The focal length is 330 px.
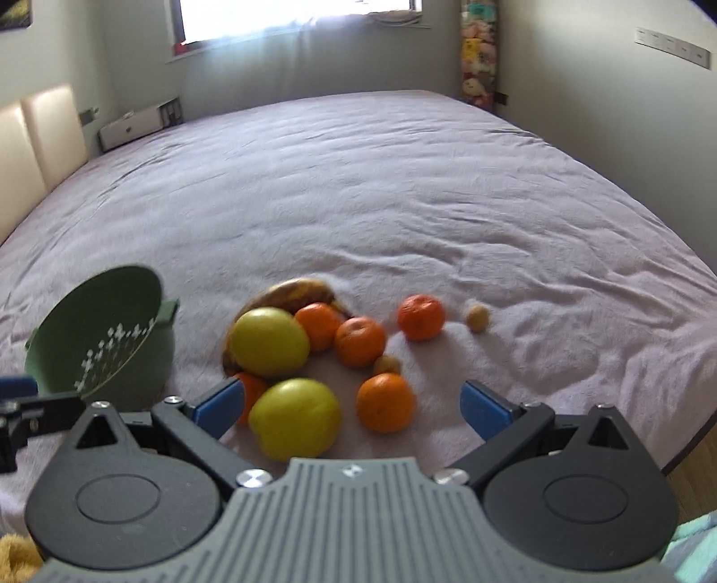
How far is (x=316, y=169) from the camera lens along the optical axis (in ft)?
2.212

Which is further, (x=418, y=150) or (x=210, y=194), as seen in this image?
(x=418, y=150)

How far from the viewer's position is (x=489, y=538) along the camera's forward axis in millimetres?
40

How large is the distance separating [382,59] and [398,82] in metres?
0.207

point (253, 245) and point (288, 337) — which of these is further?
point (253, 245)

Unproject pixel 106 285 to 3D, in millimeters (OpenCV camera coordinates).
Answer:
(-307, -20, 334)

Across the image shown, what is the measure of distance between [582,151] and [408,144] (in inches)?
54.42

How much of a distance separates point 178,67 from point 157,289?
233.6cm

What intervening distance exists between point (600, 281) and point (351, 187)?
0.444m

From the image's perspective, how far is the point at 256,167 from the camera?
732 mm

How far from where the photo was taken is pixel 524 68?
1621mm

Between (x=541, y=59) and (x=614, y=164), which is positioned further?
(x=541, y=59)

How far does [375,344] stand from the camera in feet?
0.983

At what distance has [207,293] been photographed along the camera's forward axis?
408 mm

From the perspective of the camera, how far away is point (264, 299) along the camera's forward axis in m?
0.342

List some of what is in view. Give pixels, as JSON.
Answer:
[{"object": "padded headboard", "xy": [40, 143]}]

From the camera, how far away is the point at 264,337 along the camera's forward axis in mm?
276

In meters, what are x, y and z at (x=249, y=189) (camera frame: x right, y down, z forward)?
(-0.213, -0.229, 0.635)
